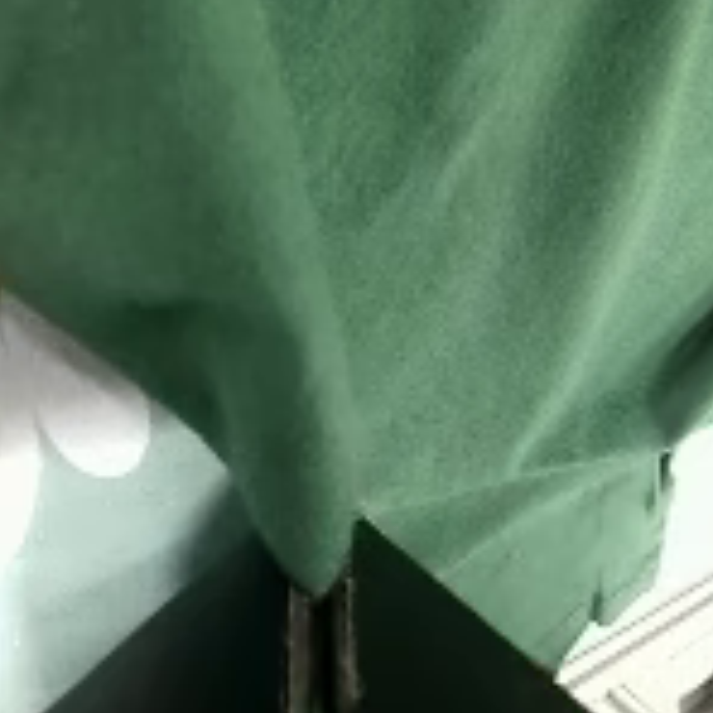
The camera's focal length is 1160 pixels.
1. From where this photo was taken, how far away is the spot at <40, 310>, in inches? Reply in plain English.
About 5.4 in from the camera.
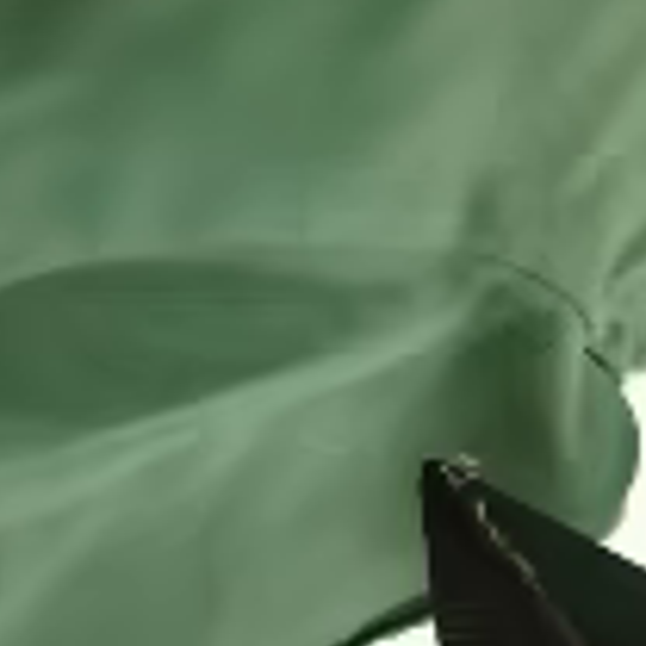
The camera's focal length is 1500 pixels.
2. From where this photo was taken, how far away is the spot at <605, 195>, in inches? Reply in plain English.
About 10.1 in from the camera.
